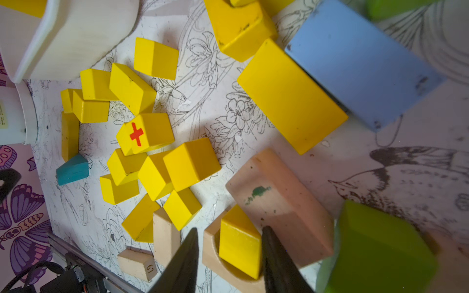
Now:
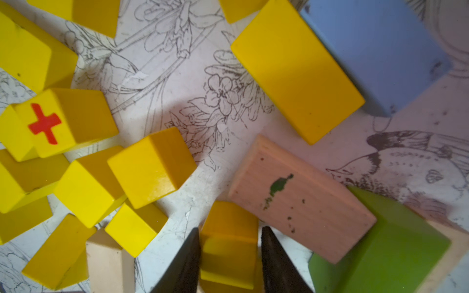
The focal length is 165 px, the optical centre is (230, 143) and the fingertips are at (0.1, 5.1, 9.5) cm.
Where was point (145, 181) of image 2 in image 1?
[181, 173]
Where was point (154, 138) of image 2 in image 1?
[187, 144]
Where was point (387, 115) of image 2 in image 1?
[373, 130]
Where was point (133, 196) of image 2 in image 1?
[175, 183]
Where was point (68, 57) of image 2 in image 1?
[151, 93]
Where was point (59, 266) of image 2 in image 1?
[138, 226]
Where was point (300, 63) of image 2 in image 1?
[286, 88]
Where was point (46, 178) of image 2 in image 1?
[136, 166]
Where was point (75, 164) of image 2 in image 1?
[148, 159]
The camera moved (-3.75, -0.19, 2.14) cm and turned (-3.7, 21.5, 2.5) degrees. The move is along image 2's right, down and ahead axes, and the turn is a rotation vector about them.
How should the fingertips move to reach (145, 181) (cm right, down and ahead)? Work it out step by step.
In image 1: (181, 173)
Lens distortion: small
With the camera's turn undone = (181, 173) rotated by (3.7, -21.5, -2.5) degrees = (104, 171)
Disparity in x = 104 - 145 = -41 px
Pixels from centre = 104 - 230 = -126 px
Depth = (focal length * move right - pixels from centre * move ahead) / disparity = (165 * (-3.75) - (-126) * 2.14) / (-41) = (-618.75 - (-269.64)) / (-41) = -349.11 / (-41) = 8.5 cm
Right of the camera ~ -4.4 cm
Down from the camera ~ 1.8 cm
From the fingertips = (right, down, depth) - fingertips = (-4.4, 1.8, 8.5) - (0.1, 5.1, 9.5) = (-4.5, -3.3, -1.0) cm
Between the fingers? no
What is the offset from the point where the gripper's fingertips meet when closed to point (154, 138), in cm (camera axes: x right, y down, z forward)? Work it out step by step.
In image 1: (187, 144)
Lens distortion: small
With the camera's turn undone = (187, 144) rotated by (3.7, -21.5, -2.5) degrees = (109, 136)
Disparity in x = 109 - 154 = -45 px
Pixels from centre = 109 - 230 = -121 px
Depth = (focal length * move right - pixels from centre * move ahead) / disparity = (165 * (-3.75) - (-121) * 2.14) / (-45) = (-618.75 - (-258.94)) / (-45) = -359.81 / (-45) = 8.0 cm
Right of the camera = (x - centre x) * depth / focal length = (154 - 230) * 8.0 / 165 = -3.7 cm
Down from the camera = (y - centre y) * depth / focal length = (138 - 143) * 8.0 / 165 = -0.2 cm
From the fingertips = (right, down, depth) - fingertips = (-3.7, -0.2, 8.0) - (0.1, 5.1, 9.5) = (-3.8, -5.3, -1.5) cm
Between the fingers? no
